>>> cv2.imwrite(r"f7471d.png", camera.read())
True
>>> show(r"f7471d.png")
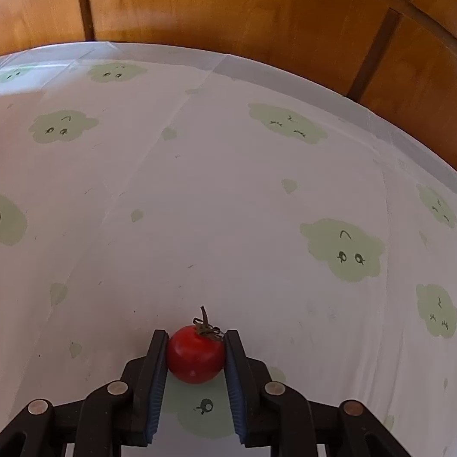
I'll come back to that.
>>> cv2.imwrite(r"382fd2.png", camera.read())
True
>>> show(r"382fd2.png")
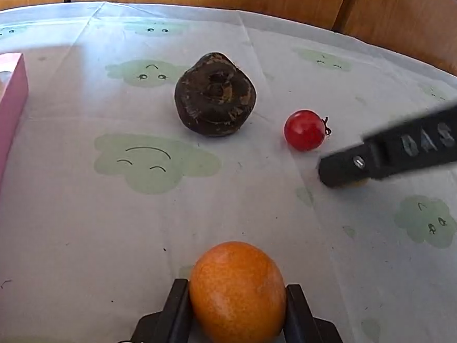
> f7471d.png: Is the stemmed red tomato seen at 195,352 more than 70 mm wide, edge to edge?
no
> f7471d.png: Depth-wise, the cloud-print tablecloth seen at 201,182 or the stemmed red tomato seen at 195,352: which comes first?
the stemmed red tomato
